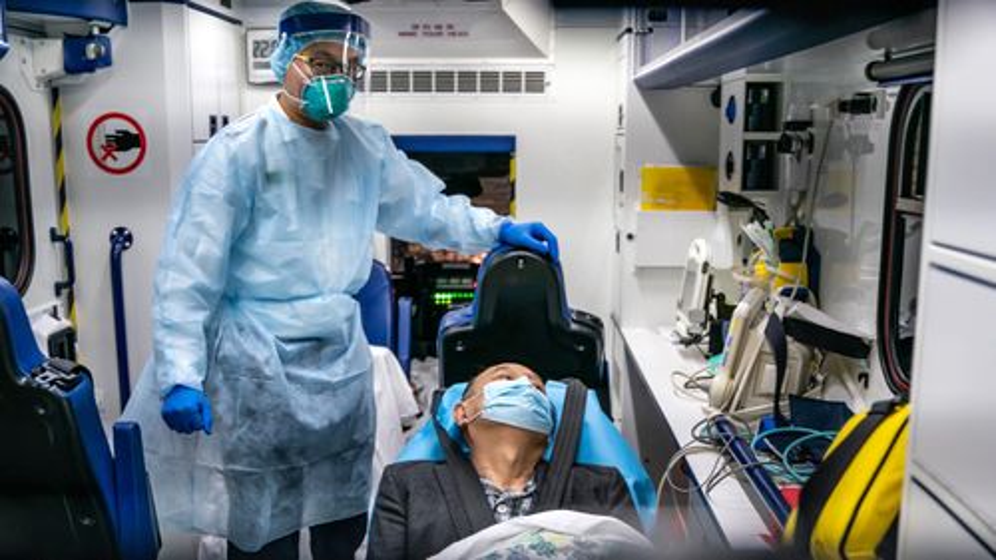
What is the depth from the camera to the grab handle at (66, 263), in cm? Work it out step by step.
Edges: (52, 227), (68, 294)
True span across the view: about 29.9 cm
Span in pixels = sqrt((68 - 52)^2 + (294 - 227)^2) = 69 px
Focal length: about 840 px
Depth = focal length * true span / span in pixels = 840 * 29.9 / 69 = 364.0 cm
